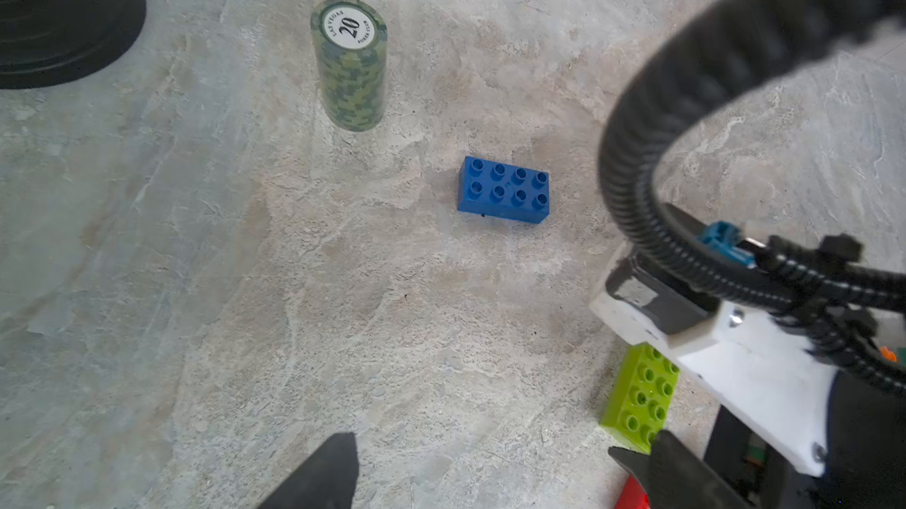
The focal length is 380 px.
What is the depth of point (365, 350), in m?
0.216
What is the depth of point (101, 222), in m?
0.196
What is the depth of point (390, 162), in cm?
25.7
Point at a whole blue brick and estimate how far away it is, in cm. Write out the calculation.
Pixel: (504, 188)
Edges: (459, 183), (550, 198)
Size in the image = sqrt((550 - 459)**2 + (198 - 183)**2) = 92 px
Real size ~ 6.5 cm
Depth = focal length * real size / size in the image = 380 * 6.5 / 92 = 26.8 cm
